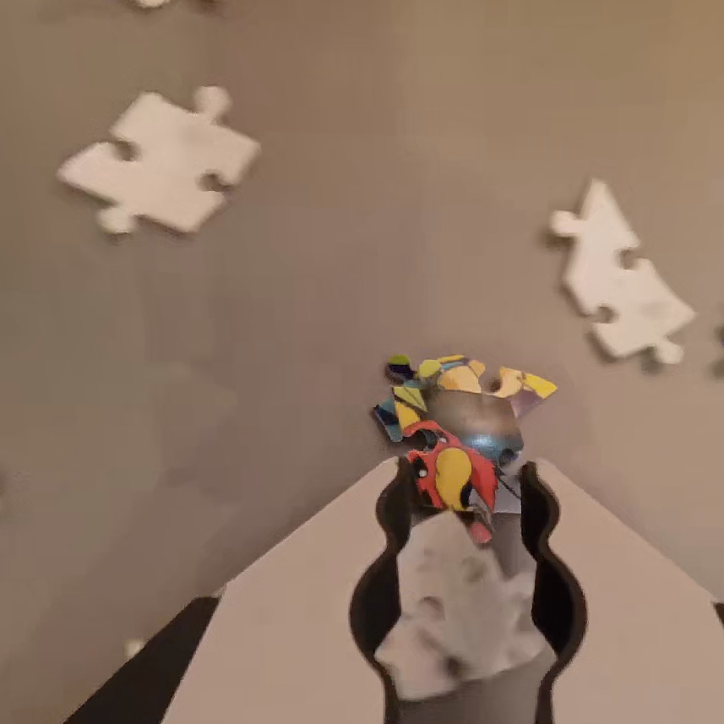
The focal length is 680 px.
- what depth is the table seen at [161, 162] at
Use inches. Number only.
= 7.0
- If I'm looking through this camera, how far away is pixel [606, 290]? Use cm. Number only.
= 17.0
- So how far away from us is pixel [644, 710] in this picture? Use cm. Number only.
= 6.6
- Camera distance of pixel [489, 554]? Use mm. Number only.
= 145
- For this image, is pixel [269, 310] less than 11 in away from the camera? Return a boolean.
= true
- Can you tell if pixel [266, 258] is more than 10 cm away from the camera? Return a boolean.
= true
